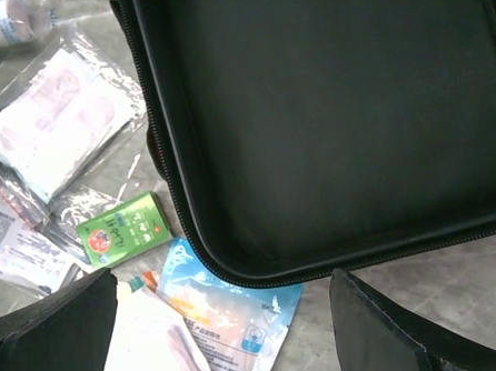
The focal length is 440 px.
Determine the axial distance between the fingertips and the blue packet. 5.5 cm
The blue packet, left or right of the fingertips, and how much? right by 0.4 cm
